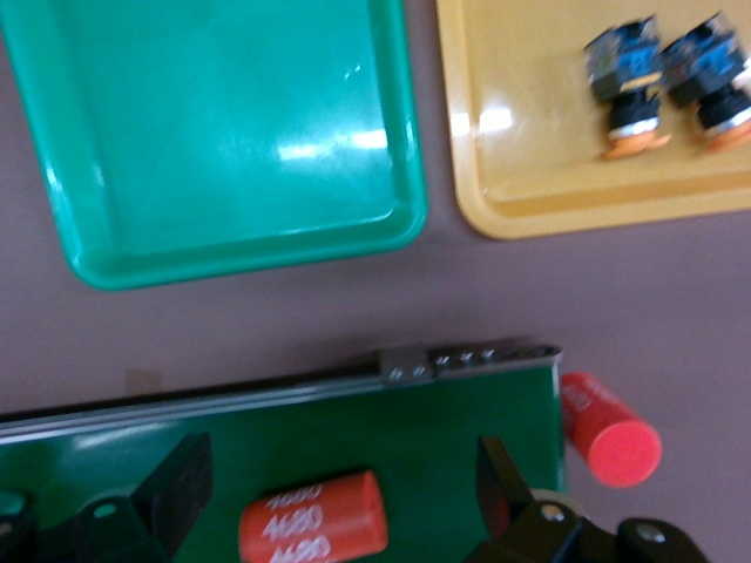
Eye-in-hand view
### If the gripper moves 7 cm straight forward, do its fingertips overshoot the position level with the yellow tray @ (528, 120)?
No.

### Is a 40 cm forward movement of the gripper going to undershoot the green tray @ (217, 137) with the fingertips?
No.

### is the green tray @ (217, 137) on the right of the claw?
No.

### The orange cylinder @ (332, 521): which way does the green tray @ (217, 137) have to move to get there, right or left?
right

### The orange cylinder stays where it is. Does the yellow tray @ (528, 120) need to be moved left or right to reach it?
left

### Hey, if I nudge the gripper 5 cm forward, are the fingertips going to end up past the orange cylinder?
No.

